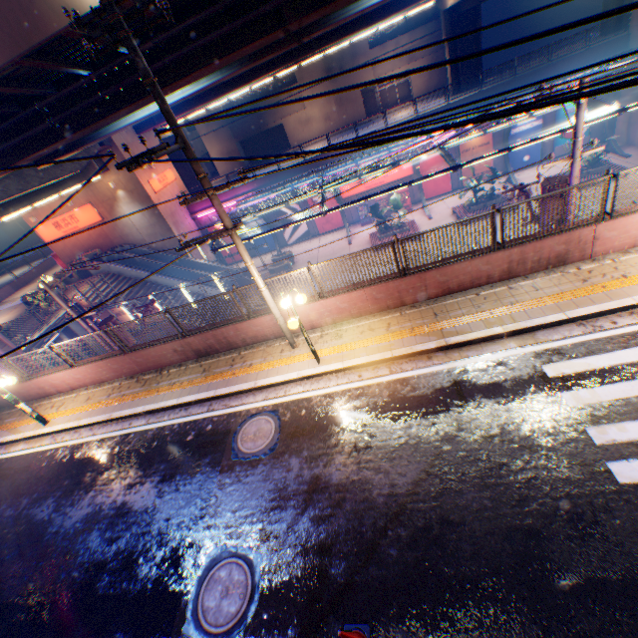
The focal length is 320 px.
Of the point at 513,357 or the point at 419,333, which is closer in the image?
the point at 513,357

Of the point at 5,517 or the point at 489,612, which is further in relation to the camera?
the point at 5,517

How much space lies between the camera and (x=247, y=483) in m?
7.30

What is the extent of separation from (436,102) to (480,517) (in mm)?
40173

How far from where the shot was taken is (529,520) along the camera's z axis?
199 inches

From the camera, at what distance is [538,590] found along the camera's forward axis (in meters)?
4.45

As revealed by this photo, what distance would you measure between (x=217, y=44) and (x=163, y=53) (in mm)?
1916

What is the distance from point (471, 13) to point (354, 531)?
41.3m

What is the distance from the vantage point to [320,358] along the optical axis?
9.41 metres

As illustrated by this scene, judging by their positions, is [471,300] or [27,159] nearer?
[471,300]

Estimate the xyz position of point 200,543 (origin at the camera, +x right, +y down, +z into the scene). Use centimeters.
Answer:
(-245, 466, 661)

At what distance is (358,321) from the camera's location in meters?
10.1

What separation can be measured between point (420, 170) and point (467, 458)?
28296 mm

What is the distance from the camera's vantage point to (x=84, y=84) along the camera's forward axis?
11234 mm

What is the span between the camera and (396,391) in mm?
7840

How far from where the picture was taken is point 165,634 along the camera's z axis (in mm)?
5590

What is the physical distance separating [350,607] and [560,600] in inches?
116

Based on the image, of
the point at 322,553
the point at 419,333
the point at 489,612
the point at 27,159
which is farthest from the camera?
the point at 27,159

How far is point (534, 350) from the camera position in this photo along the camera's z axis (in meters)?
7.38

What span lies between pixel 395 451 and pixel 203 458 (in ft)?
16.3

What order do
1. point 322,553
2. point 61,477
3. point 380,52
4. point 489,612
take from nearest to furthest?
point 489,612 < point 322,553 < point 61,477 < point 380,52

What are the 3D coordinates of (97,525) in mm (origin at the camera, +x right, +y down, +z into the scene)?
(-5457, 5089, 7848)

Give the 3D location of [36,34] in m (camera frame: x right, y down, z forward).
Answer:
(-7.16, -7.21, 8.09)
